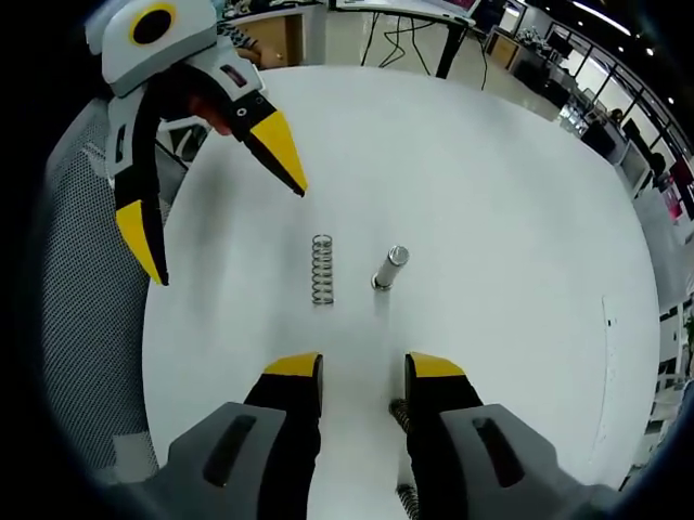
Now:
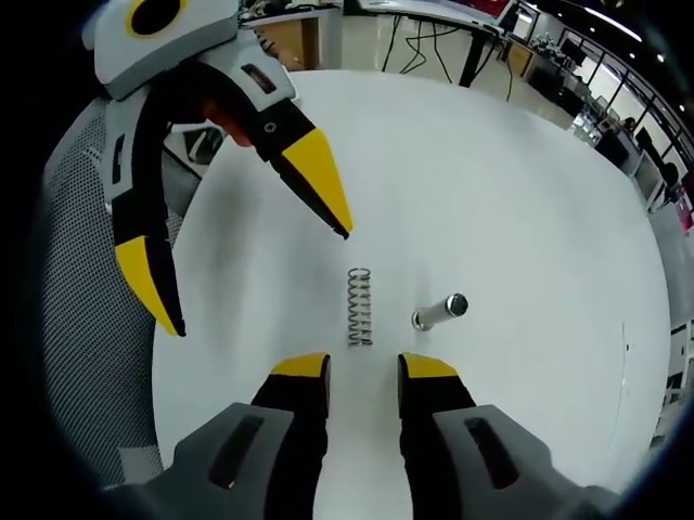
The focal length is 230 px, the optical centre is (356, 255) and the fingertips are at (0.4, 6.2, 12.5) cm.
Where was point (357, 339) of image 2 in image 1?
[320, 298]
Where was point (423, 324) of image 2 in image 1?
[382, 285]
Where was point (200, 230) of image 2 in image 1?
[186, 214]
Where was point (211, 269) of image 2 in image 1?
[196, 244]
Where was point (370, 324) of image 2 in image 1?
[331, 284]
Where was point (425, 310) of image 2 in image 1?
[381, 269]
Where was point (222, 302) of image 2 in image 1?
[205, 273]
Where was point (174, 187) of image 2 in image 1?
[164, 178]
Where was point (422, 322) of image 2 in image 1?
[380, 282]
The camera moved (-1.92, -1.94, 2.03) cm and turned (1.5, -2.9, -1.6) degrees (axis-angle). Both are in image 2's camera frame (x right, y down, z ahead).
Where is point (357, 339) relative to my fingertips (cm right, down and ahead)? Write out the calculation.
Match in image 1: (320, 298)
Lens distortion: too large to triangulate
Estimated depth ≈ 14.7 cm
Right of the camera ≈ 0.1 cm
Down from the camera ≈ 5.7 cm
Offset = (right, down, depth) − fingertips = (0.1, 5.7, 14.7) − (0.4, 6.2, 12.5) = (-0.3, -0.5, 2.2) cm
If I closed now, would that point be between the fingertips? no
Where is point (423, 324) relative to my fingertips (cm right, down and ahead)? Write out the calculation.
Match in image 1: (382, 285)
Lens distortion: too large to triangulate
Estimated depth ≈ 14.3 cm
Right of the camera ≈ 4.5 cm
Down from the camera ≈ 4.6 cm
Offset = (right, down, depth) − fingertips = (4.5, 4.6, 14.3) − (0.4, 6.2, 12.5) = (4.1, -1.6, 1.8) cm
If I closed now, would that point be between the fingertips? no
